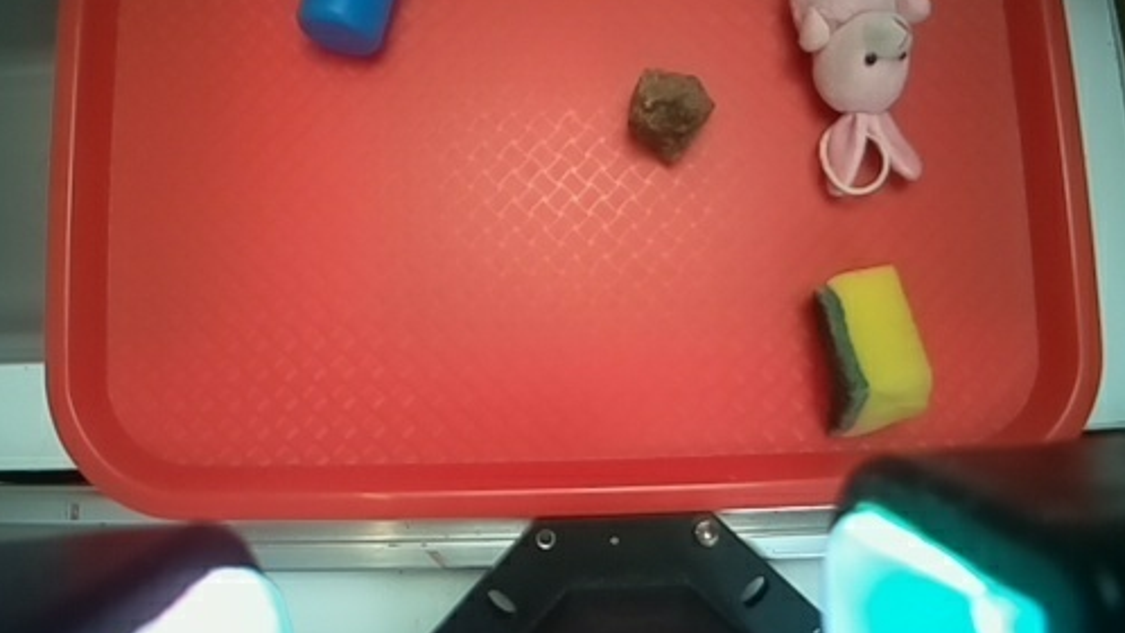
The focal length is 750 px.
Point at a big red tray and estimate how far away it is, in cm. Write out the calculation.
Pixel: (556, 408)
Endpoints: (52, 151), (1079, 136)
Size in pixels = √((1079 − 52)² + (151 − 136)²) = 1027 px
Physical size ≈ 41.1 cm
Distance = focal length × physical size ÷ size in pixels = 750 × 41.1 ÷ 1027 = 30.0 cm
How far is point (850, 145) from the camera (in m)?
0.286
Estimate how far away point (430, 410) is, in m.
0.288
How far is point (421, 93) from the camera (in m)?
0.298
